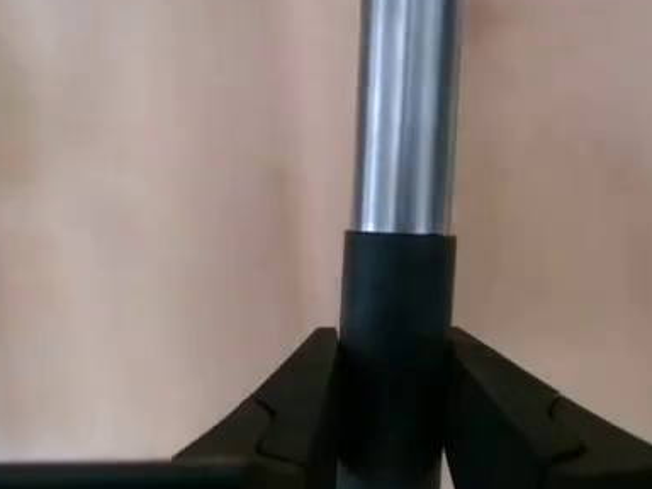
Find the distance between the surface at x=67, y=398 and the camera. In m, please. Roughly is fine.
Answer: Somewhere near 0.20 m.
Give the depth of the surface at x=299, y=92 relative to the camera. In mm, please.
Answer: 168 mm or so.
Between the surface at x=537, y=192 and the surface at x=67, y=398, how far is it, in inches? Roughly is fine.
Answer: About 7 in.
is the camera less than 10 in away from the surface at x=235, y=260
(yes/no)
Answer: Yes
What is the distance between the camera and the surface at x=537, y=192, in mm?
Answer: Somewhere near 153 mm.
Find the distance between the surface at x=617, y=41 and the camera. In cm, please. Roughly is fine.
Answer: It's about 14 cm away.
